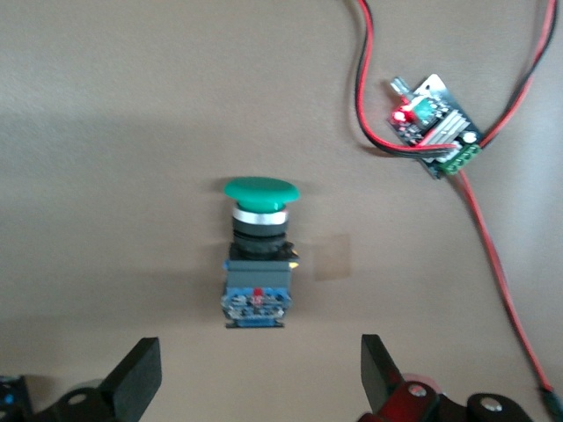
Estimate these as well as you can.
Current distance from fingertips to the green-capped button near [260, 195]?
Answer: The gap is 72 millimetres.
